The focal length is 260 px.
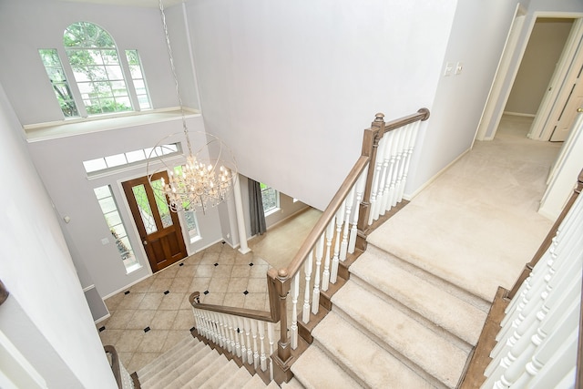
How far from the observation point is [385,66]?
2.64 m

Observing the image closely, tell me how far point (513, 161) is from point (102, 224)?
707 cm

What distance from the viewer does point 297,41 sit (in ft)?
10.7

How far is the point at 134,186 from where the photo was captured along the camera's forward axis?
5.29 m

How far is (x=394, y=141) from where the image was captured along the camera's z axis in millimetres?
2326

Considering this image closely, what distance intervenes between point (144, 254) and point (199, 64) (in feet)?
13.6

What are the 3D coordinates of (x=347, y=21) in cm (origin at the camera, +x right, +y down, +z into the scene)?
(58, -180, 274)

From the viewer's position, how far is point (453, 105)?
291cm

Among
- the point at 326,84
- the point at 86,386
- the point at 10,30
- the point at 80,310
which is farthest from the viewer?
the point at 10,30

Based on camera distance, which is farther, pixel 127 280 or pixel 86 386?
pixel 127 280

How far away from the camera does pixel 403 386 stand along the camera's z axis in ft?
5.73

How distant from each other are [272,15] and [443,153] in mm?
2797

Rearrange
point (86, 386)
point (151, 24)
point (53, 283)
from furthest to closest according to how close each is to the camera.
point (151, 24), point (53, 283), point (86, 386)

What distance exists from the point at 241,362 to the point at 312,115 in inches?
121

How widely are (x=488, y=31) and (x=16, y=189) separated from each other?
172 inches

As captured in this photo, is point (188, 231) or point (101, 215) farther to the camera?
point (188, 231)

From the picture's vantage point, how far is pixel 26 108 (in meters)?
4.39

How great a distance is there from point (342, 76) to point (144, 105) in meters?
4.70

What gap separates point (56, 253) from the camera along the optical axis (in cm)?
189

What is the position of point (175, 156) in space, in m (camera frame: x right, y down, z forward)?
(-2.49, -0.82, 5.64)

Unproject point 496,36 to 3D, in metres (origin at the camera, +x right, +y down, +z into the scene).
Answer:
(2.51, -1.94, 3.23)

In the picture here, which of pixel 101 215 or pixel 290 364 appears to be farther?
pixel 101 215

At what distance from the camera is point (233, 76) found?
4.38 metres
